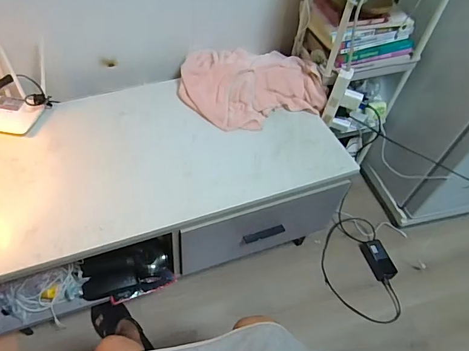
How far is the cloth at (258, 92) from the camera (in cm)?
111.0
